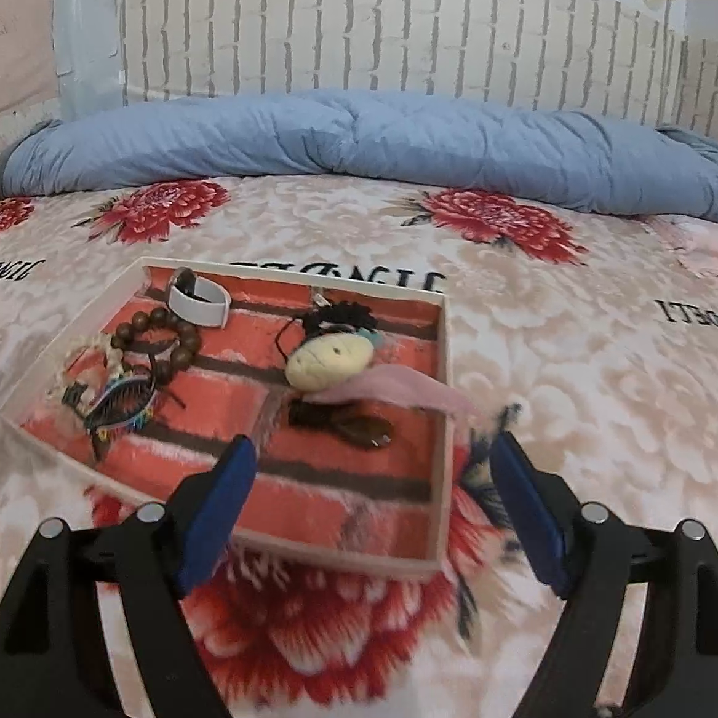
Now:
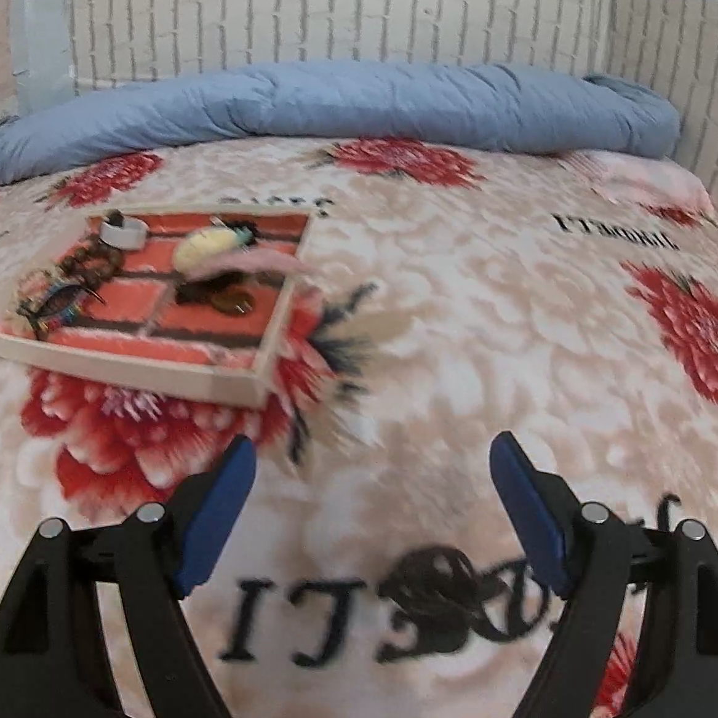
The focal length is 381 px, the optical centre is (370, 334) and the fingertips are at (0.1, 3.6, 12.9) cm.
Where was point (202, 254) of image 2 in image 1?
[333, 375]
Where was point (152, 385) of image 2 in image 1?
[279, 550]
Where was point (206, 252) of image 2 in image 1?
[339, 374]
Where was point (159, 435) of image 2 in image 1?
[294, 609]
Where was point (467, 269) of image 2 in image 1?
[604, 384]
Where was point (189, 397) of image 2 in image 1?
[330, 566]
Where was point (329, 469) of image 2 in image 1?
[498, 639]
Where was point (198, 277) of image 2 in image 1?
[324, 400]
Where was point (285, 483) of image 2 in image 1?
[457, 662]
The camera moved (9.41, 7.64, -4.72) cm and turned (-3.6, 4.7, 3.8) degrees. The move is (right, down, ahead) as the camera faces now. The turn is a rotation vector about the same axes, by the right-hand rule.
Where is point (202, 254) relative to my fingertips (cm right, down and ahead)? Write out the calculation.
In image 1: (333, 375)
Lens distortion: too large to triangulate
Depth by eye ≈ 27.5 cm
Right of the camera ≈ -13.3 cm
Down from the camera ≈ -6.3 cm
Offset = (right, down, depth) - fingertips = (-13.3, -6.3, 27.5) - (0.1, 3.6, 12.9) = (-13.4, -9.9, 14.6) cm
Is that point where the fingertips would close? no
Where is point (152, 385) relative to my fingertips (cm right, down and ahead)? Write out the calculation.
In image 1: (279, 550)
Lens distortion: too large to triangulate
Depth by eye ≈ 22.4 cm
Right of the camera ≈ -14.7 cm
Down from the camera ≈ 3.4 cm
Offset = (right, down, depth) - fingertips = (-14.7, 3.4, 22.4) - (0.1, 3.6, 12.9) = (-14.8, -0.2, 9.5) cm
Is that point where the fingertips would close? no
